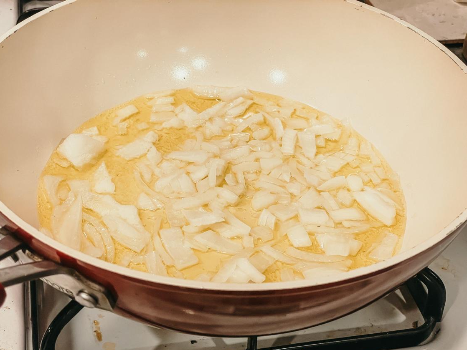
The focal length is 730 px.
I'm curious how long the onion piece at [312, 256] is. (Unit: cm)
3.2

